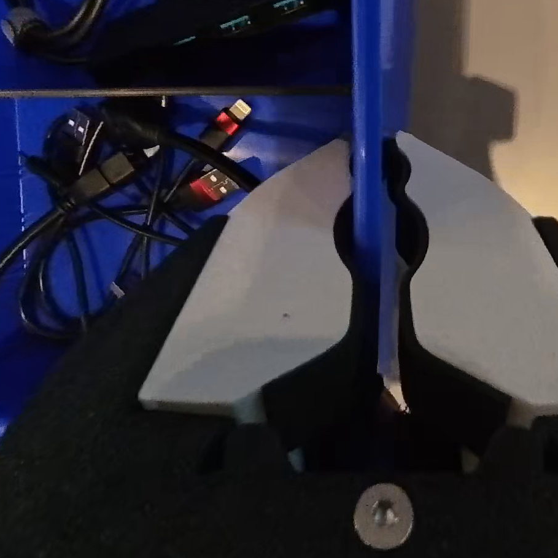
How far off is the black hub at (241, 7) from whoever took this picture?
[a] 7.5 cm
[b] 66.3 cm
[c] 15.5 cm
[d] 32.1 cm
c
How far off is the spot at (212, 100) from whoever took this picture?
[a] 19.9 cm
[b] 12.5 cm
a
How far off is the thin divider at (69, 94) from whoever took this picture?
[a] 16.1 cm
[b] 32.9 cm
a
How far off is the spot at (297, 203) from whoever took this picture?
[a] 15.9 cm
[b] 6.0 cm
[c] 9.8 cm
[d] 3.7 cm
c
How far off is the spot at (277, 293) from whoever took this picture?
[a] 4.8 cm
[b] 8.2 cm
b
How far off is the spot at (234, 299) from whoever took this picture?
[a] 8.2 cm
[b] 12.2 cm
a
